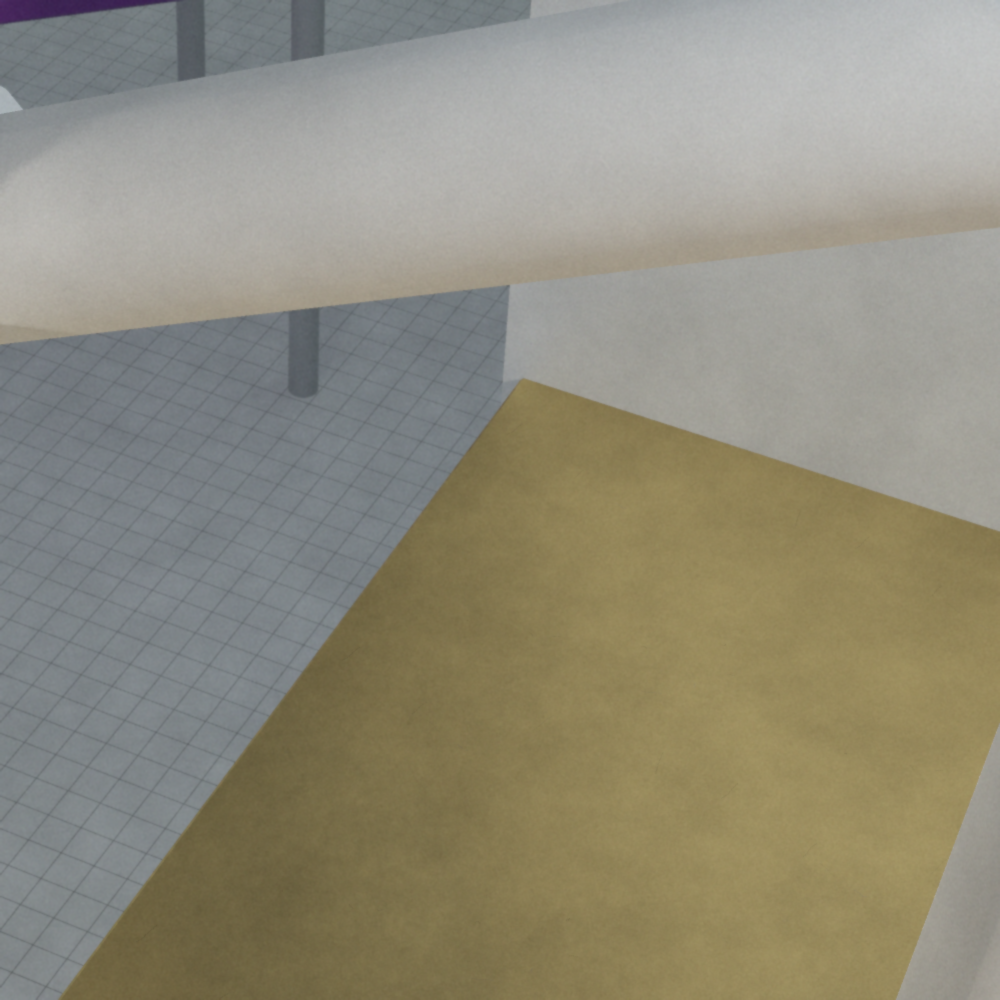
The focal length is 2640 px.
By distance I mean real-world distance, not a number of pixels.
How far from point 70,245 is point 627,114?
0.167m

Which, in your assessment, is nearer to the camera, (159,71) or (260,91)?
(260,91)

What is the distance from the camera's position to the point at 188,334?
8.185 ft

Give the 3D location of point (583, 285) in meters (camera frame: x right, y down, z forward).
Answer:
(0.043, -0.111, 1.374)

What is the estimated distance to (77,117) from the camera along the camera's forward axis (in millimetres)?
686

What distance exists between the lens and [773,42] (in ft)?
1.867

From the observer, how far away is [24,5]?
2.067 m

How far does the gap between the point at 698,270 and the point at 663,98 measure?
2.488 ft

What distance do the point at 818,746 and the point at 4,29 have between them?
1.908 meters

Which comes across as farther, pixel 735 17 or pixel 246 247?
pixel 246 247

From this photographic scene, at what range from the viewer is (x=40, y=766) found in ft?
6.766

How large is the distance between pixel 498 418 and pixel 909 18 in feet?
2.804

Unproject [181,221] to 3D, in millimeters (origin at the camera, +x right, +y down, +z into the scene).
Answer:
(-79, -69, 658)

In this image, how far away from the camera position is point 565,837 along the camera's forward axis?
1.177 meters

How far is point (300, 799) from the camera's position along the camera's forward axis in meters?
1.185

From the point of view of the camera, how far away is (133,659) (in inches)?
84.98

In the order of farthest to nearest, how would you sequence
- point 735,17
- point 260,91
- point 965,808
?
point 965,808
point 260,91
point 735,17

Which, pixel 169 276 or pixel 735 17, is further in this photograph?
pixel 169 276

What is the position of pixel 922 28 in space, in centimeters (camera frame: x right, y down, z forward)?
(8.8, -9.8, 55.0)

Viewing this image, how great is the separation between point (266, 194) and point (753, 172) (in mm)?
130

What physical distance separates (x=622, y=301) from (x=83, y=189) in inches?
28.23

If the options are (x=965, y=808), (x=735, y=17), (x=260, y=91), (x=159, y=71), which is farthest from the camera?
(x=159, y=71)

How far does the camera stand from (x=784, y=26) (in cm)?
57.0
